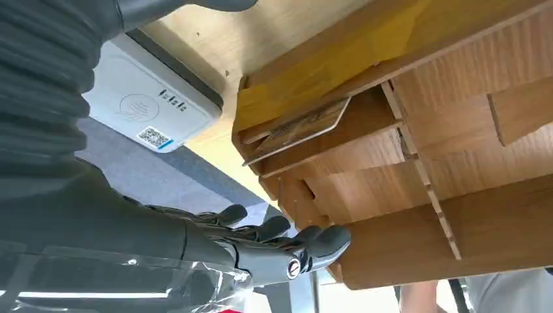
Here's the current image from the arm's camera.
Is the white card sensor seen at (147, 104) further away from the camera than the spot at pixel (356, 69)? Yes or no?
Yes.
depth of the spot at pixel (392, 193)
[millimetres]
~242 millimetres.
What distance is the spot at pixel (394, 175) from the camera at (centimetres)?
~23.1 centimetres.
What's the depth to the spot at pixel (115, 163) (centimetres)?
~160.3 centimetres.
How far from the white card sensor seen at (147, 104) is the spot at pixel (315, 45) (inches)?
~5.1 inches.
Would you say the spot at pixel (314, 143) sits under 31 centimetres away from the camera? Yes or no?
Yes.
